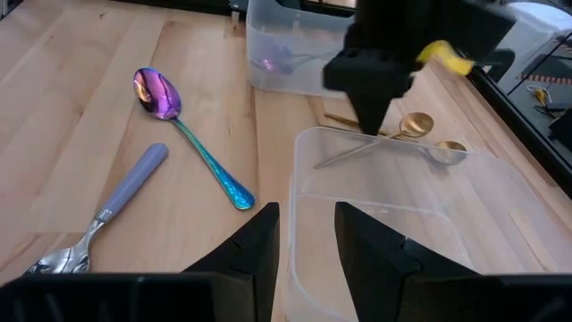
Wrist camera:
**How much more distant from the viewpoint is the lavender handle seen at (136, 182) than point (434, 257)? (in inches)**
Approximately 7 inches.

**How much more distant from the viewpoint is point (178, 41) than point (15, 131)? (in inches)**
Approximately 6 inches.

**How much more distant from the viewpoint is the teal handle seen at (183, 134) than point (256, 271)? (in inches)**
Approximately 10 inches.

